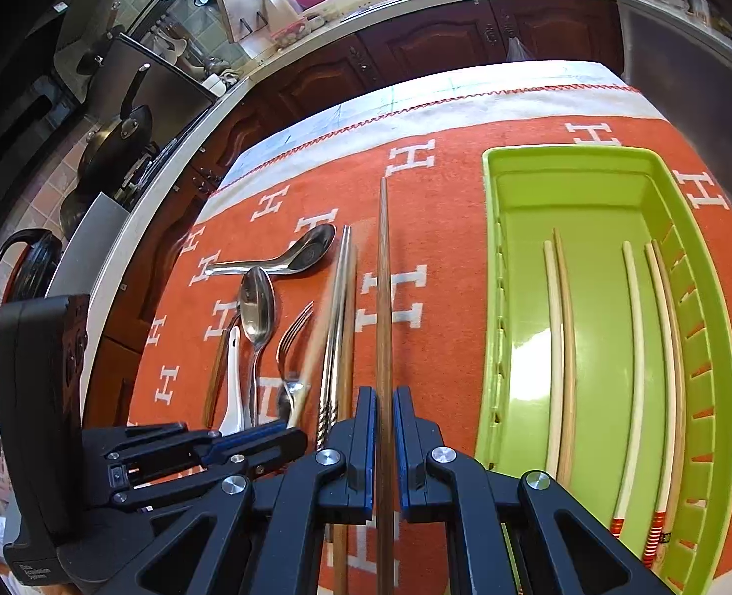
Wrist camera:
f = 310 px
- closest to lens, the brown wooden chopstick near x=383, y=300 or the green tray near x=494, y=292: the green tray
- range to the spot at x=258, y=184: 391 millimetres
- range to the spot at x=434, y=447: 81 millimetres
